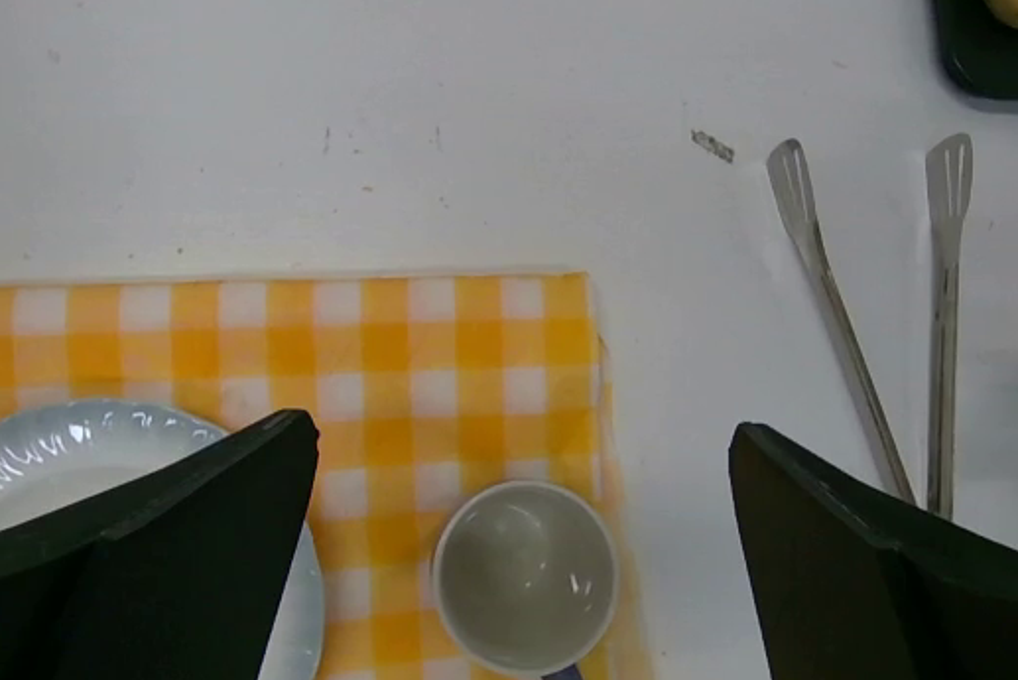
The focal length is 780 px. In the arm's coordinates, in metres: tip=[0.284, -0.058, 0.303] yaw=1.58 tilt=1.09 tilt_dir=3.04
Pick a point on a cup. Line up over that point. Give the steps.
Cup: at (524, 566)
Spot straight below the gripper: (434, 477)
Gap right in the image ≈ 0.045 m
Gap up in the image ≈ -0.045 m
Image right, in the arm's axes = (cos(yaw), sin(yaw)) = (cos(1.58), sin(1.58)) = (-0.009, 1.000)
Image up, in the arm's axes = (-sin(yaw), cos(yaw)) = (-1.000, -0.009)
Move = gap right · image right + gap up · image up = 0.045 · (-0.009, 1.000) + (-0.045) · (-1.000, -0.009) = (0.045, 0.045) m
New position = tip + move = (0.284, -0.058) + (0.045, 0.045) = (0.329, -0.013) m
Distance to move = √(0.045² + 0.045²) = 0.064 m
Lined up before the move (within 0.02 m)? 0.064 ≥ 0.02, so no
